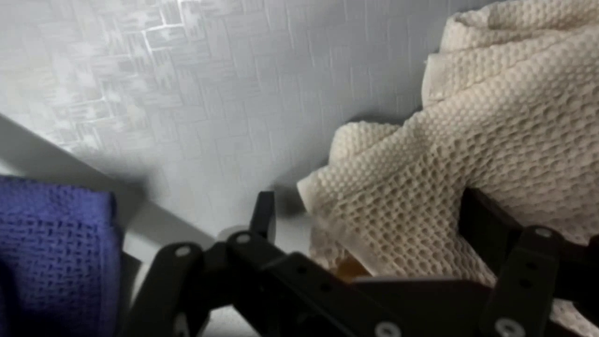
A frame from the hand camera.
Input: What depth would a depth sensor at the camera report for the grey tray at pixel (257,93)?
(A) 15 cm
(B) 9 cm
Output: (A)
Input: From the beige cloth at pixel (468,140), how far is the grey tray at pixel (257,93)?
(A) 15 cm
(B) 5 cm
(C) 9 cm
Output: (C)
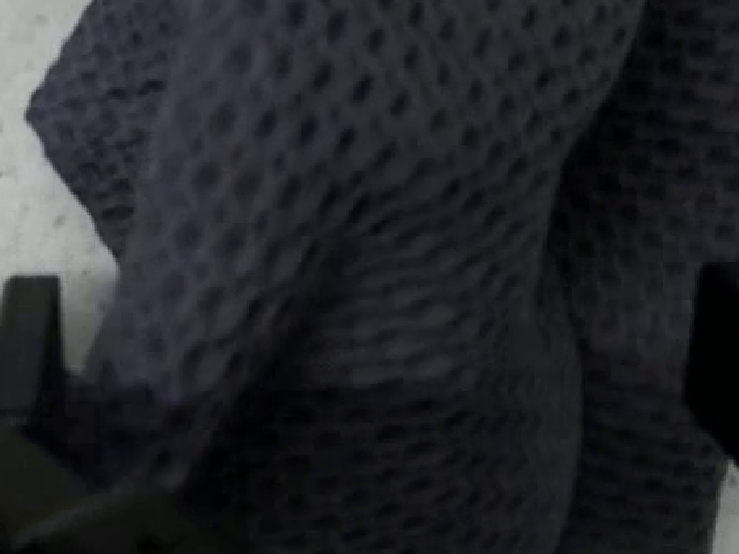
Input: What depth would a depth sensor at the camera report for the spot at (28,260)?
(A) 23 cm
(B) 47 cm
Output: (A)
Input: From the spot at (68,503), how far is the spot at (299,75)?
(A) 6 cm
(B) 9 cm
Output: (A)
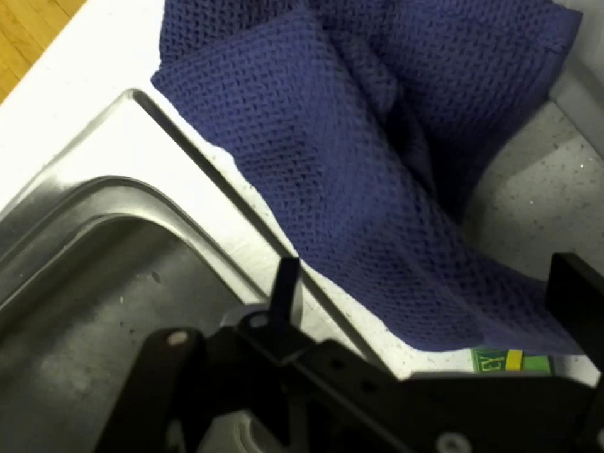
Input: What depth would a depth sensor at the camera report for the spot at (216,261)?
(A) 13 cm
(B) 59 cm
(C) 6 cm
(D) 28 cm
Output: (D)
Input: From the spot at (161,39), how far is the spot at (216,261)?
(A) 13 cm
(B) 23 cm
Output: (A)
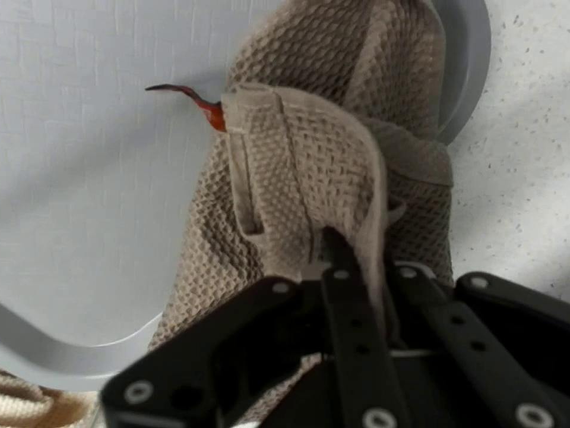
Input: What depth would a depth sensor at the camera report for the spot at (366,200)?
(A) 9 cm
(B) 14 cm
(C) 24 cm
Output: (B)
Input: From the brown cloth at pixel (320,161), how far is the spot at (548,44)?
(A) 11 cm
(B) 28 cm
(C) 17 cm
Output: (C)
